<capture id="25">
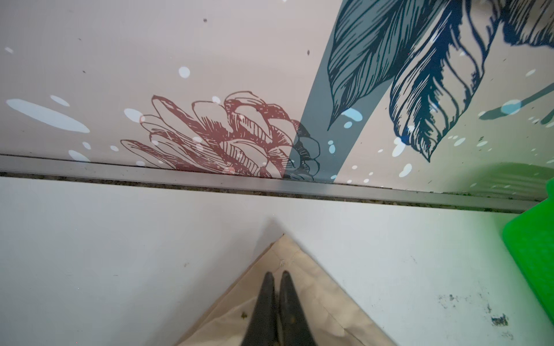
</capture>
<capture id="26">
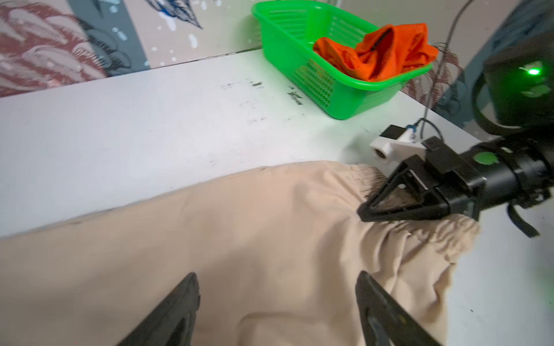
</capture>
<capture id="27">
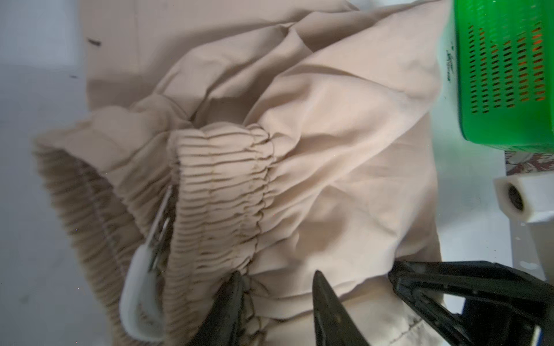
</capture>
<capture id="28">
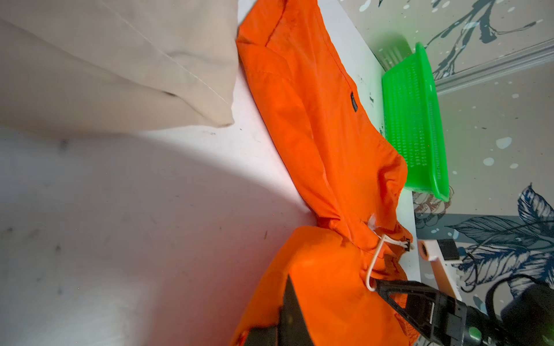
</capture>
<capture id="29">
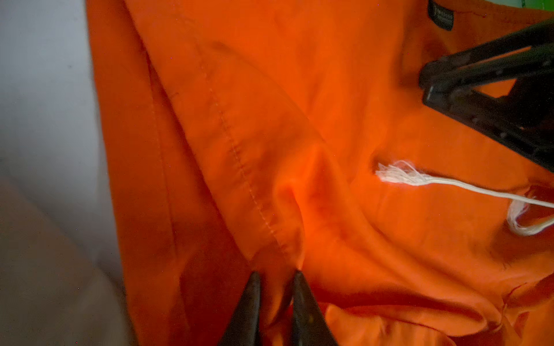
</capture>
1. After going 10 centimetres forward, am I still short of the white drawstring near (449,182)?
no
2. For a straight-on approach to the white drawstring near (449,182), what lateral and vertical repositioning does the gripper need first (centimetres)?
15.0 centimetres right and 0.3 centimetres up to line up with the white drawstring near (449,182).
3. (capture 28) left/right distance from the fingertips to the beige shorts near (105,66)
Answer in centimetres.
Estimate: 8.1 centimetres left.
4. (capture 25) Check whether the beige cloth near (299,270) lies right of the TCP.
yes
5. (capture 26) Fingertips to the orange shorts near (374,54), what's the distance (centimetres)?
About 37.2 centimetres from the orange shorts near (374,54).
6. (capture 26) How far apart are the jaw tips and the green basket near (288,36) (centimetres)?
Distance is 40.3 centimetres.
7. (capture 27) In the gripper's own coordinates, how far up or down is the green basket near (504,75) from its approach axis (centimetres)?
Just 7.5 centimetres up.
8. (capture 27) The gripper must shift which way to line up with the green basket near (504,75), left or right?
Right, as far as I can tell.
